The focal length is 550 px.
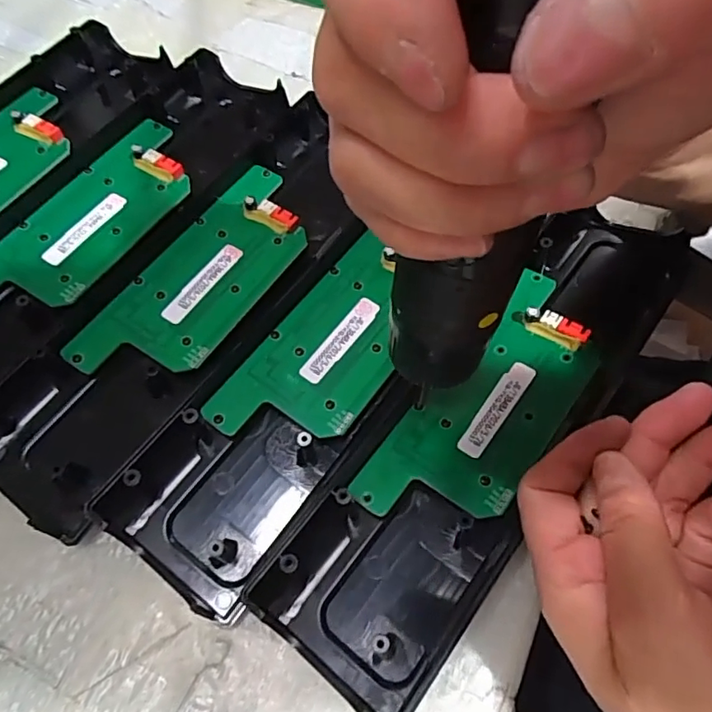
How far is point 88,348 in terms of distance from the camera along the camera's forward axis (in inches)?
9.54

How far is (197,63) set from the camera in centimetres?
31.9

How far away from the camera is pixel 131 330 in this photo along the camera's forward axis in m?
0.25

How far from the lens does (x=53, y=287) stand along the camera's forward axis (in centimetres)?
25.6

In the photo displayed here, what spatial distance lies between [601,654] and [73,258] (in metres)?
0.27

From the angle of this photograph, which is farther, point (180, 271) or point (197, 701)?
point (180, 271)

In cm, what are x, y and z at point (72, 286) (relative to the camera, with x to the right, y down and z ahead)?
(-13.2, -3.3, 25.7)

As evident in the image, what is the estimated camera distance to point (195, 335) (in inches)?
9.71

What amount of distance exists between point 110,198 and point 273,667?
0.23 metres

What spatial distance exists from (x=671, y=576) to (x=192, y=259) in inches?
8.98

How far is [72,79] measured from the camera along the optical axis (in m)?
0.33

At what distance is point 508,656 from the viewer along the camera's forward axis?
202mm

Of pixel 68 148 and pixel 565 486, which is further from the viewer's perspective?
pixel 68 148

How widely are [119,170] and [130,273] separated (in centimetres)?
6.5

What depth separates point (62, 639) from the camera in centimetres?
20.1

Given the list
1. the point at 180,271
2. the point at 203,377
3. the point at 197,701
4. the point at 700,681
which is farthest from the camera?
the point at 180,271

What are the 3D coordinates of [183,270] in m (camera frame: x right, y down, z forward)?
(-0.083, -0.041, 0.263)

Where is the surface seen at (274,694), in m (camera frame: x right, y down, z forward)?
(-0.028, 0.118, 0.193)

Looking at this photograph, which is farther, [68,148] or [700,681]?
[68,148]

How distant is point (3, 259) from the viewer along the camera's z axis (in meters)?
0.26

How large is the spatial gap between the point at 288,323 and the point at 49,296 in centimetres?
11.2

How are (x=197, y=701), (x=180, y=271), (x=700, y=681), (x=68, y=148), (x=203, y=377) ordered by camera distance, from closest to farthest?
(x=700, y=681), (x=197, y=701), (x=203, y=377), (x=180, y=271), (x=68, y=148)

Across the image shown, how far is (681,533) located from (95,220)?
0.939 feet
